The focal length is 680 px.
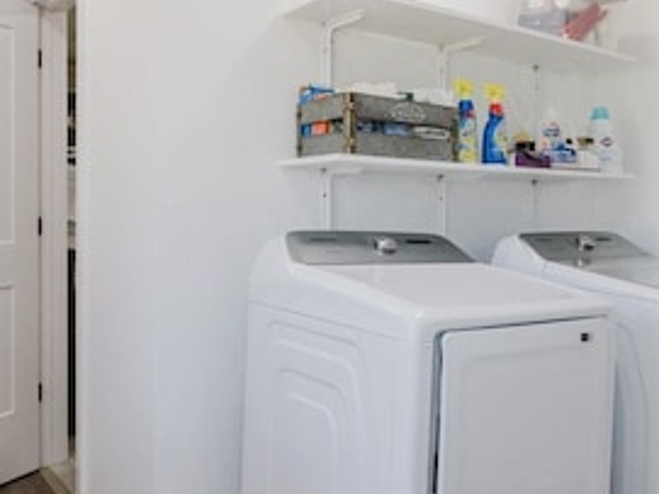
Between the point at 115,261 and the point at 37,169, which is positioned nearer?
the point at 115,261

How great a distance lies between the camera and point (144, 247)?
6.32ft

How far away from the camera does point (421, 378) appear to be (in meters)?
1.33

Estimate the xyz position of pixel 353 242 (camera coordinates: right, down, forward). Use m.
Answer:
(0.07, -0.02, 1.96)

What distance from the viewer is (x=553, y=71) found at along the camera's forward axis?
9.05 ft

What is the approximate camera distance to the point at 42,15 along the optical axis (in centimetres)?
289

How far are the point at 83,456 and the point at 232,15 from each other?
155 centimetres

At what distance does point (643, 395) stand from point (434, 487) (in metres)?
0.80

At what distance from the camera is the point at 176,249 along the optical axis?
1866 millimetres

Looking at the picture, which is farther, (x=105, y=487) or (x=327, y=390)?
(x=105, y=487)

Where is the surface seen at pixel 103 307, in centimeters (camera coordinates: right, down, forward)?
(-73, 19, 223)

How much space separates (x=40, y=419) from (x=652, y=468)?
7.99ft

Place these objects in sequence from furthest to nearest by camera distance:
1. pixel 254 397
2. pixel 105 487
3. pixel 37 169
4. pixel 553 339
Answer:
pixel 37 169 > pixel 105 487 > pixel 254 397 > pixel 553 339

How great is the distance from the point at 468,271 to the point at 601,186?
1.28m

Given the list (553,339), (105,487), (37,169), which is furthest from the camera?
(37,169)

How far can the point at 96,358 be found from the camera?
231 centimetres

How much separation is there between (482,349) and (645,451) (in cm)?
76

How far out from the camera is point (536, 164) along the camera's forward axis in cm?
235

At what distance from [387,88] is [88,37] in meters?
1.05

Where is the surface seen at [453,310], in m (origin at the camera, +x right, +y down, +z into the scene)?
(0.25, 0.13, 1.38)

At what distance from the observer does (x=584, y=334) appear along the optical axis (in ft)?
5.19

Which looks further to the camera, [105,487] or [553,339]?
[105,487]

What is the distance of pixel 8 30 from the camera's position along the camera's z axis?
275 centimetres
